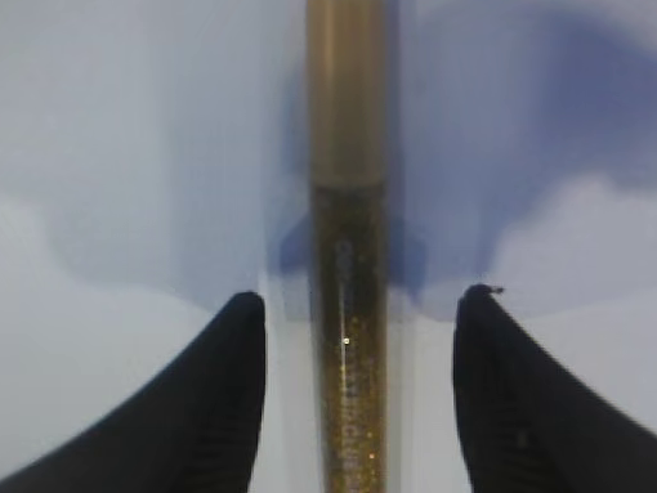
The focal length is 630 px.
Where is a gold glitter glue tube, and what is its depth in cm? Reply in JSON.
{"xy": [344, 16], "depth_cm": 10.1}
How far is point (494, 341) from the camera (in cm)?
9.7
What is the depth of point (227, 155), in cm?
11.8
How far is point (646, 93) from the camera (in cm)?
11.2
